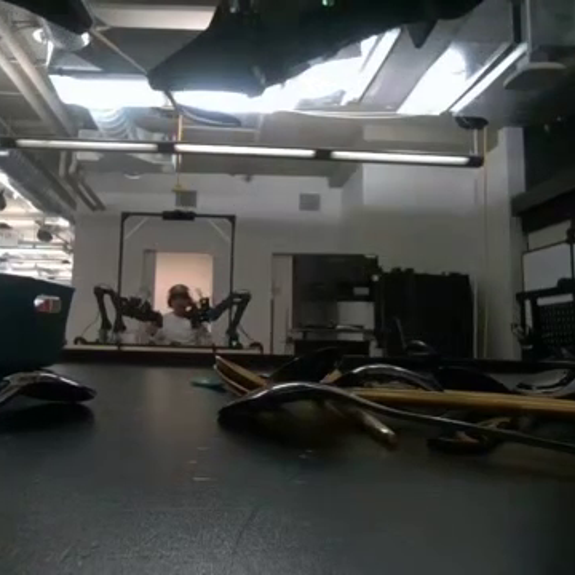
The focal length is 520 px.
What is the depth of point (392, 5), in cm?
37.6
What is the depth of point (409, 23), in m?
0.401
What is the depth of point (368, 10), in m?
0.374
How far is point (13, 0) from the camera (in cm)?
37.4
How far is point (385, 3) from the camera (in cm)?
37.4
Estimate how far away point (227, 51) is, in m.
0.384
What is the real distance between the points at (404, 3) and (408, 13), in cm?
1.0
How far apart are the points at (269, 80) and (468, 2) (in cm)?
16.5
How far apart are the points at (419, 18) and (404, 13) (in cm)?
1.1
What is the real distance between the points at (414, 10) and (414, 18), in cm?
0.7
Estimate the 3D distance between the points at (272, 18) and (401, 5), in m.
0.132
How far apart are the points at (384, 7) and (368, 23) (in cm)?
1.4
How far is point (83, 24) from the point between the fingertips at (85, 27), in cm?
0.7
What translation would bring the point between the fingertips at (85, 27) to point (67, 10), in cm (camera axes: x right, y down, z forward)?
-0.9, -0.6, -1.4
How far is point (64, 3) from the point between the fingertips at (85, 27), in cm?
2.2
